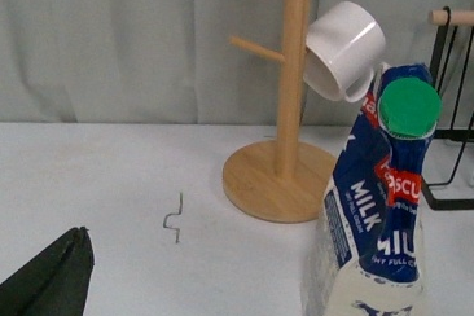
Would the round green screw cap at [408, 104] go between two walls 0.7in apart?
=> no
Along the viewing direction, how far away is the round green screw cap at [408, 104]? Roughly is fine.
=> Around 27cm.
